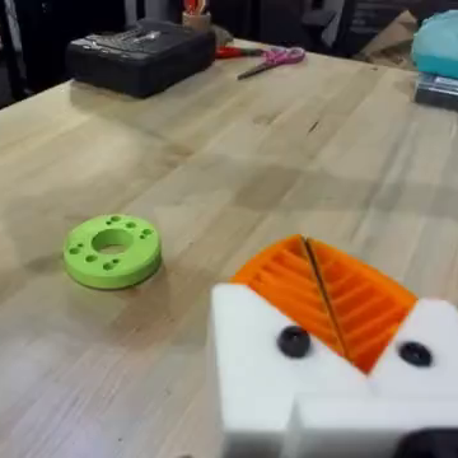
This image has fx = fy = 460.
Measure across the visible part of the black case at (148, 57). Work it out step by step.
Actual span: about 25.8 cm
Edge pixels: (76, 78), (214, 38)
Span in the image = sqrt((214 - 76)^2 + (78 - 38)^2) = 144 px
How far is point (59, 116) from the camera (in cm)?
68.4
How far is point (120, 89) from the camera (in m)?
0.749
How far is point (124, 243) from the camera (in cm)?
43.8
